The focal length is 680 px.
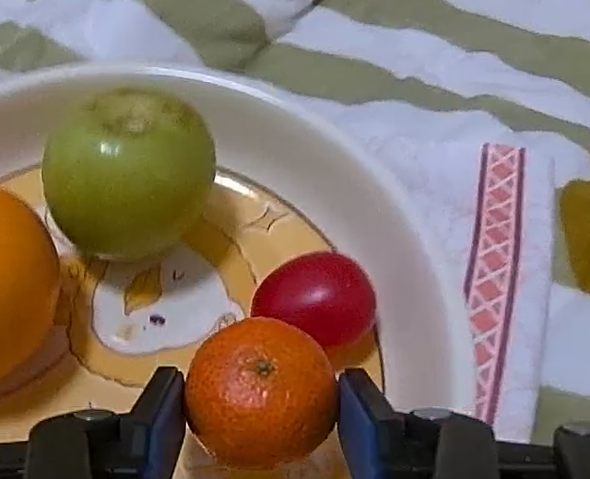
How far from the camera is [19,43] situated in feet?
1.60

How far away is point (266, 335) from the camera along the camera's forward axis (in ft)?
0.45

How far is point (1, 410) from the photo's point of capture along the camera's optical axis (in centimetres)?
18.3

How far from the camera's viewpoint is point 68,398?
18.8cm

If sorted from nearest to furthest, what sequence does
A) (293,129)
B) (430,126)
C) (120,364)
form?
(120,364) < (293,129) < (430,126)

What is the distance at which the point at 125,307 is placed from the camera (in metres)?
0.21

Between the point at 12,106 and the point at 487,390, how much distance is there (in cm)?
18.0

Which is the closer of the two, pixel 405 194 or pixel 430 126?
pixel 405 194

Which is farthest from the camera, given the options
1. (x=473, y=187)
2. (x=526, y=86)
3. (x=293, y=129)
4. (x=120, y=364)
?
(x=526, y=86)

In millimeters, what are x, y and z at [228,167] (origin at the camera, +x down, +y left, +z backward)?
(-25, 23, -235)

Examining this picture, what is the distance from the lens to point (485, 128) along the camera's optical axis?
46.7 centimetres

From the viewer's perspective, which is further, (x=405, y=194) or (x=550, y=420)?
(x=550, y=420)

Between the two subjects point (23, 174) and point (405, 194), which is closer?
point (405, 194)

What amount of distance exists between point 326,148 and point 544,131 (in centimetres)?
31.2

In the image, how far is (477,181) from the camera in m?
0.26

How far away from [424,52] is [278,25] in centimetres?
13.2

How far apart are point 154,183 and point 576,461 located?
0.440ft

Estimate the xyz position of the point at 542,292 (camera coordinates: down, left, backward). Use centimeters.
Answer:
(1.8, -8.5, -22.7)

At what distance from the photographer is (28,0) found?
1.961 feet

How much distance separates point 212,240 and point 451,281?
0.08 meters

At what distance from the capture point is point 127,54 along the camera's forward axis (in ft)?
1.63

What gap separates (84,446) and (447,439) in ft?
0.17

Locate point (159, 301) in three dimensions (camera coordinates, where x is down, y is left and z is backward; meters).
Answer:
(0.019, 0.042, -0.209)
